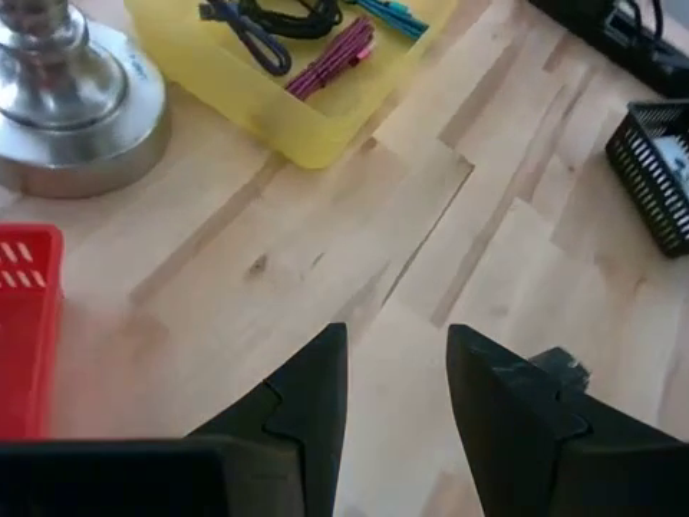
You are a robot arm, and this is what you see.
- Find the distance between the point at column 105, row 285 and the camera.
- 283 millimetres
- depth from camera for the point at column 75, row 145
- 279 millimetres
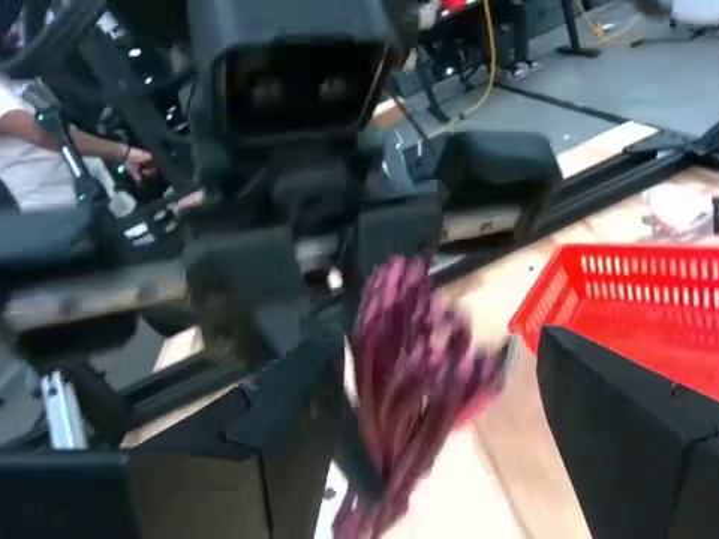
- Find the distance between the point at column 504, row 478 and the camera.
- 320 millimetres
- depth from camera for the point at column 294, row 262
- 137 millimetres
